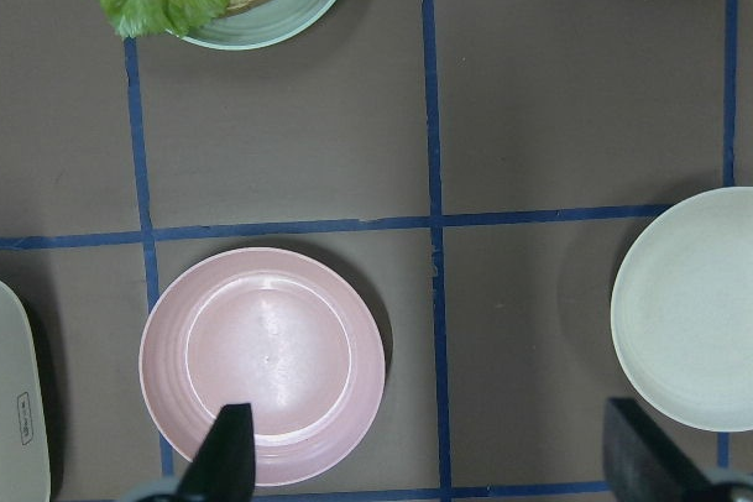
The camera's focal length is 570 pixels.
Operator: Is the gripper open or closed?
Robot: The gripper is open, with its two fingers far apart.
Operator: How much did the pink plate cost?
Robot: I can't tell the plate's price from a photo.
Operator: distance gripper fingertips→the pink plate seen at x=262, y=365?
Robot: Approx. 14.3 inches
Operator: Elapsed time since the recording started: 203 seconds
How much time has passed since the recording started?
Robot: 203 seconds
Operator: Could you work out how far sideways the hand has to go to line up with the white plate seen at x=705, y=304?
Robot: 10.2 inches to the right
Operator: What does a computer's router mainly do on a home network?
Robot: Directs data between devices and the internet
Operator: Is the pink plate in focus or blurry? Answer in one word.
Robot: Focused
